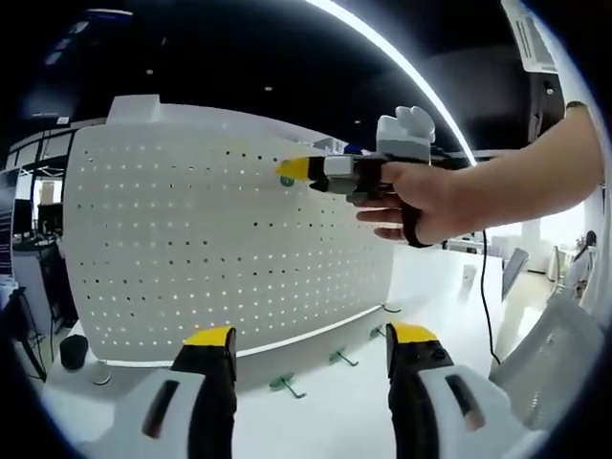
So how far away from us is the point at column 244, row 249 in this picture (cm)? 29.1
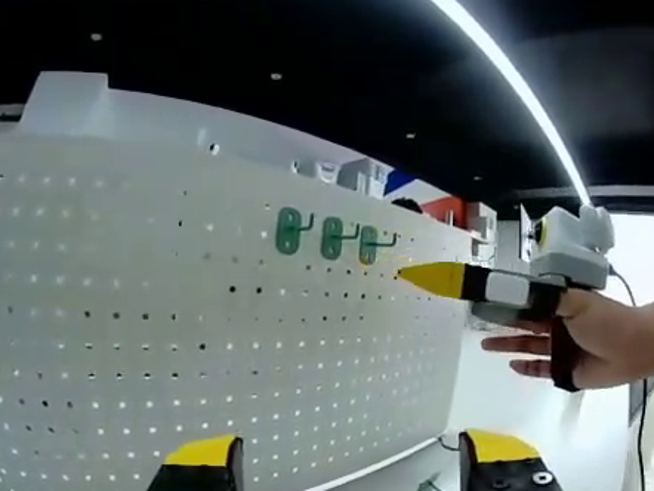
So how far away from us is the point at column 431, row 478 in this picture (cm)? 32.5
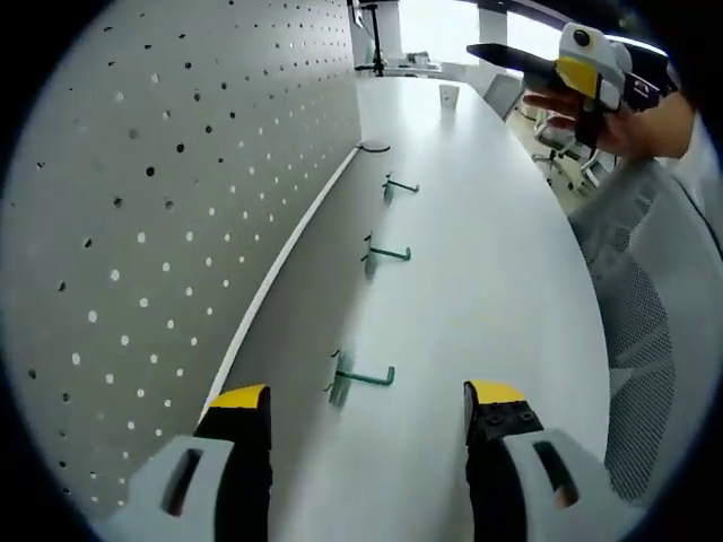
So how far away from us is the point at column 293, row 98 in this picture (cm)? 18.2
